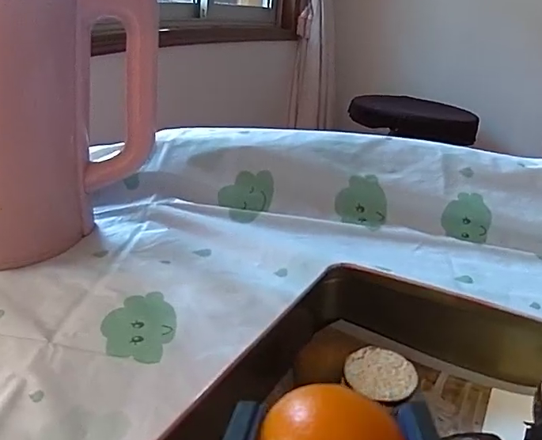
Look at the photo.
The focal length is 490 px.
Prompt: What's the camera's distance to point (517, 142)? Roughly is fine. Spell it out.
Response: two hundred twenty-seven centimetres

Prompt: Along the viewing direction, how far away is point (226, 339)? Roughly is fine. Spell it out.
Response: twenty-six centimetres

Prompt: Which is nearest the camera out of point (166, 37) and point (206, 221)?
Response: point (206, 221)

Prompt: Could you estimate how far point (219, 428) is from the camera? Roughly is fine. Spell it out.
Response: seventeen centimetres

